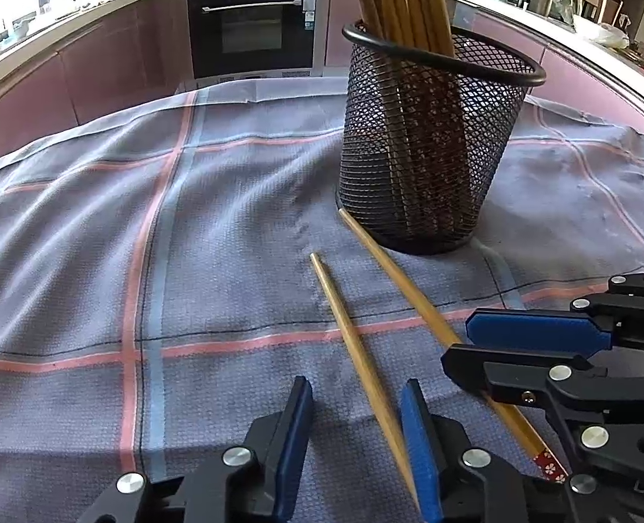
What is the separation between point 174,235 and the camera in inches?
6.77

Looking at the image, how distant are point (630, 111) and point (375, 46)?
0.773 meters

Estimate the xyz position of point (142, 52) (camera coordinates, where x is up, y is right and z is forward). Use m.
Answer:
(0.971, -0.834, 1.302)

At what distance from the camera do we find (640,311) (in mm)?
90

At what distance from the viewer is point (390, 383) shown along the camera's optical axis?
127 millimetres

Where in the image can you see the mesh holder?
[429, 155]

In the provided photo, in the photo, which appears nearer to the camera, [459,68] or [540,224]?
[459,68]

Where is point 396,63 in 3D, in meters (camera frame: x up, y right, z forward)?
(0.072, 0.025, 0.115)

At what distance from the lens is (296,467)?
0.081m

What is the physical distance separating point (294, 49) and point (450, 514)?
2416mm

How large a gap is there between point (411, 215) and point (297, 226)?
0.057m

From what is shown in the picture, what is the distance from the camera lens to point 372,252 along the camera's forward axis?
6.66 inches

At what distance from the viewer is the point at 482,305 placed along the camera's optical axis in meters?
0.153

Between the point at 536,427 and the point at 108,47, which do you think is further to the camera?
the point at 108,47

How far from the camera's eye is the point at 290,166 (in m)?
0.210

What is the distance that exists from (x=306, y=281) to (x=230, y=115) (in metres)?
0.170

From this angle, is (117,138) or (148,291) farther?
(117,138)

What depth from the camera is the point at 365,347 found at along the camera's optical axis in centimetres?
13.7
